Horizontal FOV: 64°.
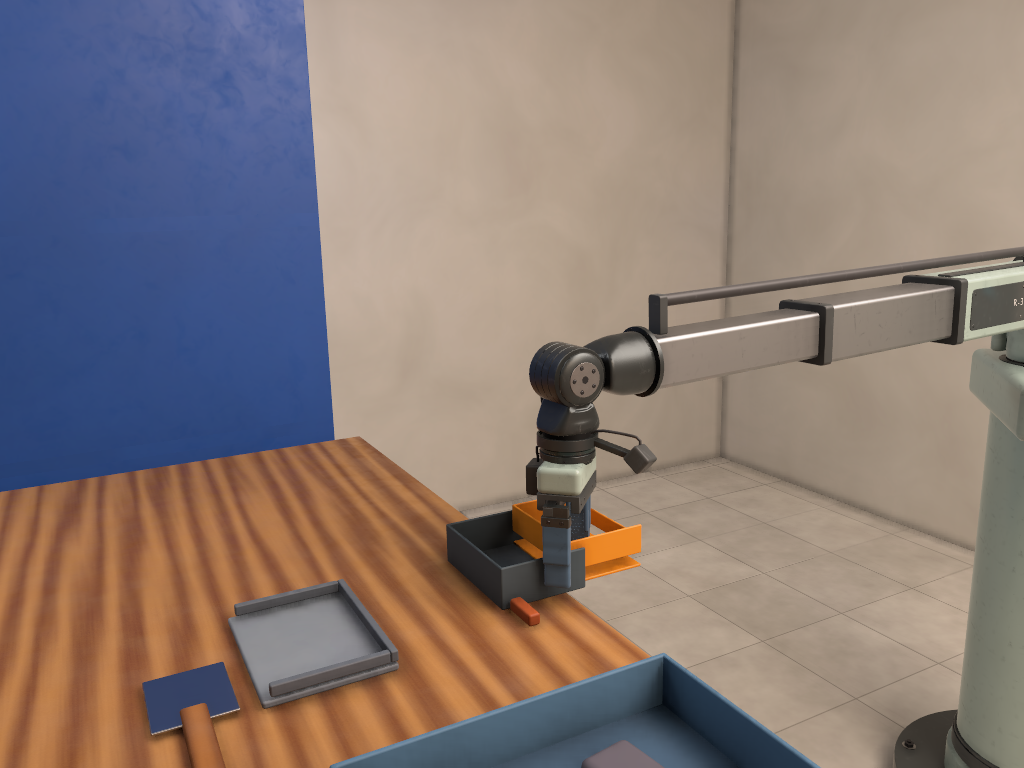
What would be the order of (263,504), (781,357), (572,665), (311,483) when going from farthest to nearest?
(311,483) > (263,504) > (781,357) > (572,665)

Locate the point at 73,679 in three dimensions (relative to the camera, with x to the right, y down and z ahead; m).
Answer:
(-0.423, 0.285, 0.797)

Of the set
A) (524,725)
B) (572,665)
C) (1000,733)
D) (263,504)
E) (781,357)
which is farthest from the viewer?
(1000,733)

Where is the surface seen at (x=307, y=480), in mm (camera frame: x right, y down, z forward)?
(-335, 158, 1357)

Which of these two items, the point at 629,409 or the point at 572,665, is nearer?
the point at 572,665

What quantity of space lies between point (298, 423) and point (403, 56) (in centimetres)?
162.5

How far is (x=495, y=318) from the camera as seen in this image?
10.140 feet

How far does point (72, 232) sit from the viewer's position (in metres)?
1.379

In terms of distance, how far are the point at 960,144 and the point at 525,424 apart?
5.752ft

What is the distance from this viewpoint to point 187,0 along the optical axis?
139.6cm

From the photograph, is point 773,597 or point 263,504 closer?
point 263,504

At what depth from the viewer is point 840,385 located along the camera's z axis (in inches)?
122.63

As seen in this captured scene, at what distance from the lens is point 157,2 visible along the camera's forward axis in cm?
137.6

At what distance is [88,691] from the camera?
77.7 cm

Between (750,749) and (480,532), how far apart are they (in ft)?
1.584

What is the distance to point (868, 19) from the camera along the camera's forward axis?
282.2 centimetres

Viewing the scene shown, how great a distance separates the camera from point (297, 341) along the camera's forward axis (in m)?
1.590

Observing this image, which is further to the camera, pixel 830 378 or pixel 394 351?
pixel 830 378

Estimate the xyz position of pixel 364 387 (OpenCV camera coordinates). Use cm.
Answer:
(-51.7, 1.2, 289.6)

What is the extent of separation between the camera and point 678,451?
3639mm

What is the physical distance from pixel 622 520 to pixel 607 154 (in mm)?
1396

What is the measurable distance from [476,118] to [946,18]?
5.024ft

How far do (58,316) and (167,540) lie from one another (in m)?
0.514
